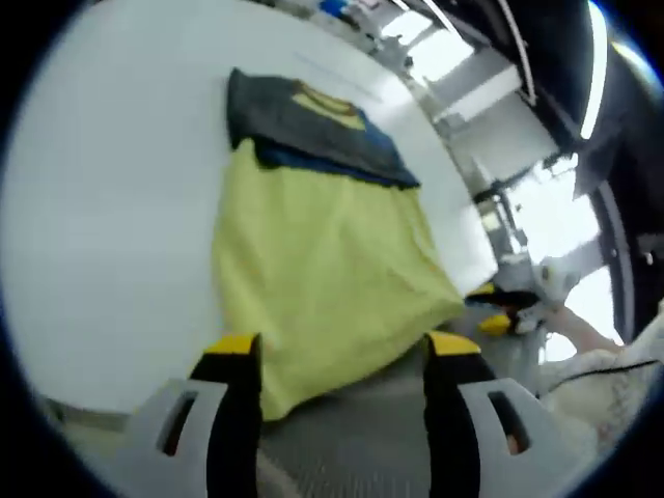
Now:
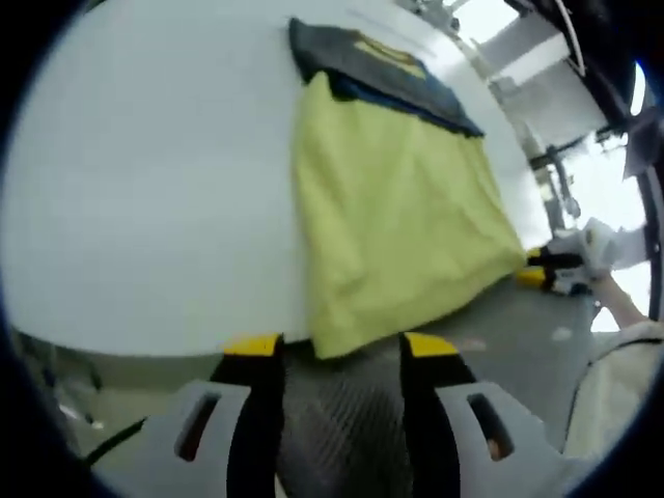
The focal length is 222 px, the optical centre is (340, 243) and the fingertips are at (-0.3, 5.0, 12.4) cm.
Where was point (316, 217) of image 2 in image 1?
[235, 297]
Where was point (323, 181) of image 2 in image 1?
[242, 261]
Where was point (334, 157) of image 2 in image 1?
[254, 235]
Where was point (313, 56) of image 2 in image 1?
[246, 119]
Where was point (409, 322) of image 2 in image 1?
[333, 384]
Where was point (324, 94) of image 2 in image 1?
[249, 164]
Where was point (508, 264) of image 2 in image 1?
[443, 314]
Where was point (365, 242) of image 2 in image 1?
[285, 317]
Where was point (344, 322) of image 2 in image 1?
[272, 388]
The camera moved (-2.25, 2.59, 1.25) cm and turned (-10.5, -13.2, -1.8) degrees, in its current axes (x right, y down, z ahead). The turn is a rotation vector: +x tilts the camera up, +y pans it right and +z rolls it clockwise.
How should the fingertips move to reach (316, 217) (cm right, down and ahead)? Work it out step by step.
Match in image 1: (235, 297)
Lens distortion: too large to triangulate
Depth by eye ~ 14.3 cm
Right of the camera = (x - centre x) * depth / focal length = (316 - 340) * 14.3 / 222 = -1.5 cm
Down from the camera = (y - centre y) * depth / focal length = (217 - 243) * 14.3 / 222 = -1.7 cm
Offset = (right, down, depth) - fingertips = (-1.5, -1.7, 14.3) - (-0.3, 5.0, 12.4) = (-1.2, -6.7, 1.9) cm
Is that point where the fingertips would close? no
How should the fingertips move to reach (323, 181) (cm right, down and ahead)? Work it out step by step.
Match in image 1: (242, 261)
Lens distortion: too large to triangulate
Depth by eye ~ 15.0 cm
Right of the camera ~ -1.2 cm
Down from the camera ~ -4.4 cm
Offset = (right, down, depth) - fingertips = (-1.2, -4.4, 15.0) - (-0.3, 5.0, 12.4) = (-0.9, -9.4, 2.6) cm
Is that point where the fingertips would close? no
